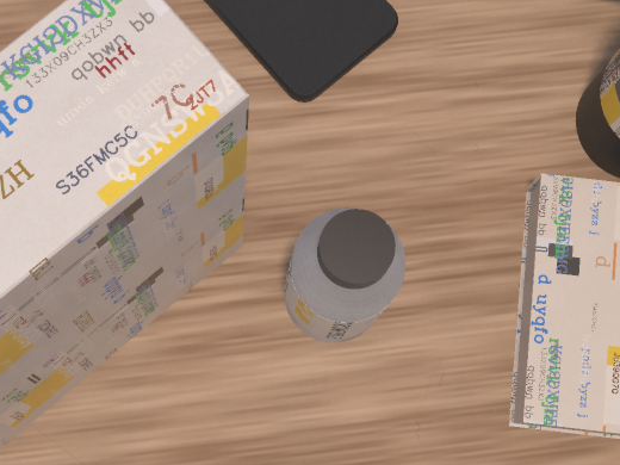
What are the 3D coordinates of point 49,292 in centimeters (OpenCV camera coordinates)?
(-8.4, 1.9, 37.7)

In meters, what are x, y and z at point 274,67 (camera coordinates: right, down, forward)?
(-0.017, -0.082, 0.586)

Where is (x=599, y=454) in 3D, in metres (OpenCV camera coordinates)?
(0.137, 0.106, 0.563)

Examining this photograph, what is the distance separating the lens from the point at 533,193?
58.2cm

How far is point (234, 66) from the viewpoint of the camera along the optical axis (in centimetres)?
59.4

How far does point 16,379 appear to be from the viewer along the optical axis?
1.465 ft

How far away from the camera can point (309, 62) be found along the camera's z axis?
1.929 feet

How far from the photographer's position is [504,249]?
1.909 feet

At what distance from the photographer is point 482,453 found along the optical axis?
55.9 centimetres

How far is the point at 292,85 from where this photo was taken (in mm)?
585

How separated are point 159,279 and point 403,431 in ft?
0.484

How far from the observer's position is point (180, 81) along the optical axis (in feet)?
1.179

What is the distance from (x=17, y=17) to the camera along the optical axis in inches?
23.31
